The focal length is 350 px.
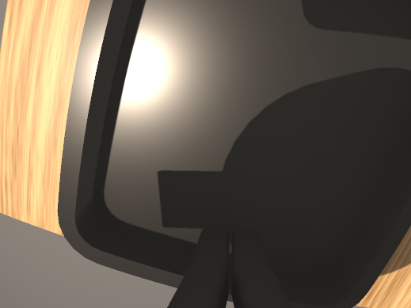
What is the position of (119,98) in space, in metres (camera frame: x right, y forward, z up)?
(-0.029, 0.114, 0.019)

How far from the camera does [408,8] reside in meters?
0.094

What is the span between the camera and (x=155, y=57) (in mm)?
108

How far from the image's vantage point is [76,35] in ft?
0.362

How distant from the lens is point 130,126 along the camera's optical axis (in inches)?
4.63

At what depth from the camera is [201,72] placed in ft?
0.357

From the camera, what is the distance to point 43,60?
114 mm

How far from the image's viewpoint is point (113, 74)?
11.1 cm

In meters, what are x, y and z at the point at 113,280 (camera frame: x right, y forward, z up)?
(-0.316, 1.094, -0.426)

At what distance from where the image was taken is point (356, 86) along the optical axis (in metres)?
0.105

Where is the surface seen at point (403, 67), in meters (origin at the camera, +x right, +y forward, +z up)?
(0.066, 0.101, 0.030)

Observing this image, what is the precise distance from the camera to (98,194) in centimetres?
12.8
